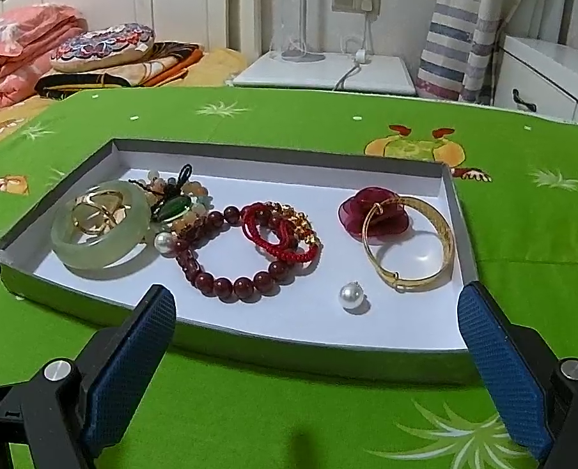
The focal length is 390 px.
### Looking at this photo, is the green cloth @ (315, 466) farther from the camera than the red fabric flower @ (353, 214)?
No.

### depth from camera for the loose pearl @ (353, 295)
21.8cm.

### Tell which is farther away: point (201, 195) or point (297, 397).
Point (201, 195).

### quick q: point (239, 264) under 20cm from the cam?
No.

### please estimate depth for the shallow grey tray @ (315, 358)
17.3cm.

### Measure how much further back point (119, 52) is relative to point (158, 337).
93.3cm.

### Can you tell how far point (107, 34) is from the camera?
110.2cm.

